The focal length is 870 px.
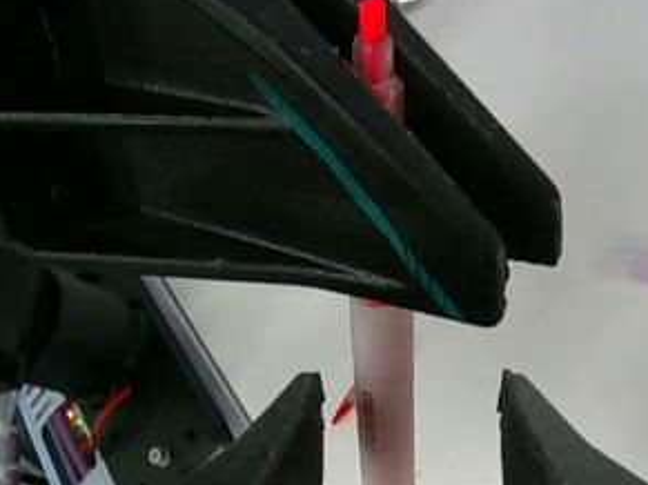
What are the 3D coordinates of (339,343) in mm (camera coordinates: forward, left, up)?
(429, -8, -50)

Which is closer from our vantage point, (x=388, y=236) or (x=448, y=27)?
(x=388, y=236)

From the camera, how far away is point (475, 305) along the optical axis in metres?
0.113

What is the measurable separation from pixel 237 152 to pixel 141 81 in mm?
18

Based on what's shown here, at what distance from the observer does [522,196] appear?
11.3 cm

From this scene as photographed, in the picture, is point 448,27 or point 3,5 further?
point 448,27

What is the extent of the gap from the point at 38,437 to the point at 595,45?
391mm

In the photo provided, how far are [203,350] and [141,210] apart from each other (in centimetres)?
34.8

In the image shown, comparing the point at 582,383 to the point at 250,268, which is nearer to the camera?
the point at 250,268

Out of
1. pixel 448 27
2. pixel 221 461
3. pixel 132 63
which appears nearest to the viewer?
pixel 221 461

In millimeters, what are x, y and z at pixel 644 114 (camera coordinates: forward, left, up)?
(372, -141, 56)

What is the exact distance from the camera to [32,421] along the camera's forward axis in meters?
0.550

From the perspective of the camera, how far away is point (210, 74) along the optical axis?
121 millimetres

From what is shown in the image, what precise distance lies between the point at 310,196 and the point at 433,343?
286 millimetres

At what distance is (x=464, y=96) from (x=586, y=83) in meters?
0.304

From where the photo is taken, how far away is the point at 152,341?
494mm

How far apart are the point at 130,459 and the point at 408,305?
388mm

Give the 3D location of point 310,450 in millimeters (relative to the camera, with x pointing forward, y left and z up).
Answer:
(125, 2, -30)

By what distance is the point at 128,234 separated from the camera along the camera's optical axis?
0.139 meters

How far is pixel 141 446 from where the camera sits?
1.545 feet

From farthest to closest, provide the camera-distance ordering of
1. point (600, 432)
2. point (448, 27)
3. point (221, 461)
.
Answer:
point (448, 27) → point (600, 432) → point (221, 461)

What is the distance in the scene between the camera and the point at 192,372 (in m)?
0.473

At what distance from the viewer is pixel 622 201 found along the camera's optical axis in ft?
1.192
